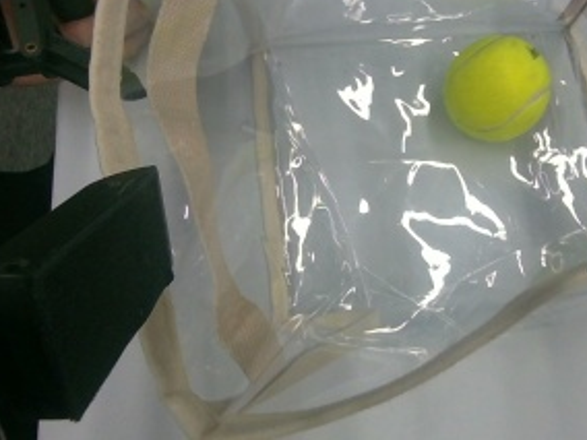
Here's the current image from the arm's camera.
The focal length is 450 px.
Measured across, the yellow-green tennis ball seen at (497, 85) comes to 6.1 centimetres.
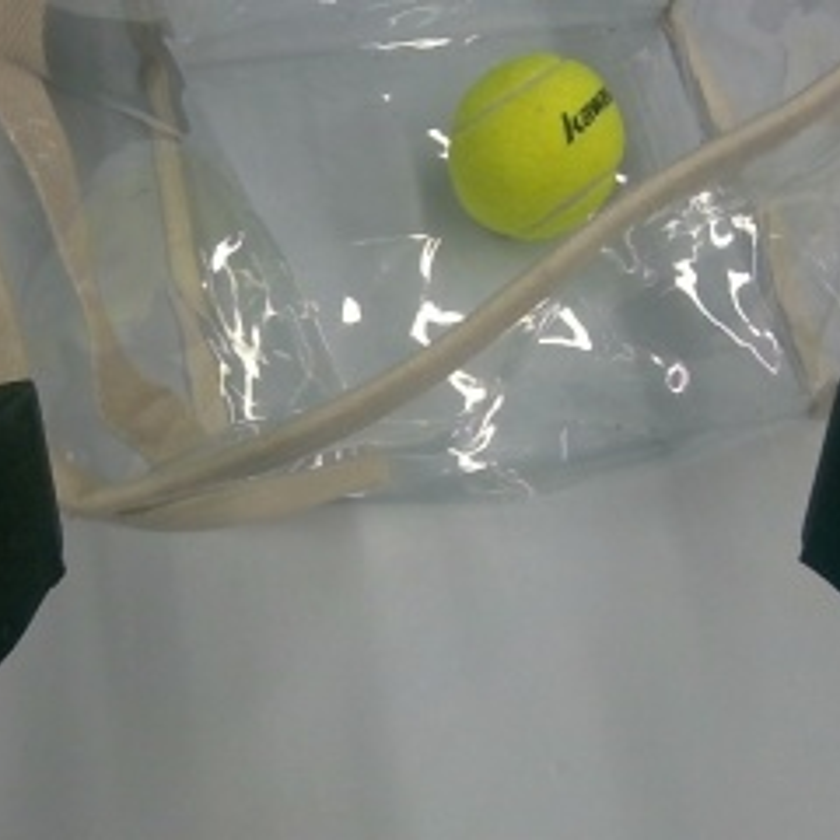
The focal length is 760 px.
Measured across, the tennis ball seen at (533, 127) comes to 6.3 centimetres.
